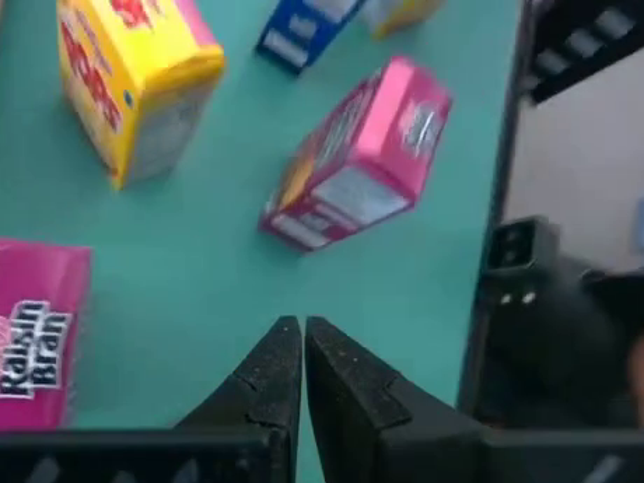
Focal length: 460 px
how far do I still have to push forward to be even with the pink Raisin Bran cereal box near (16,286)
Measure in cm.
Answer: 3.5 centimeters
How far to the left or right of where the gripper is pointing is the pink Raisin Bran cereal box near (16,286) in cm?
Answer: left 8.9 centimeters
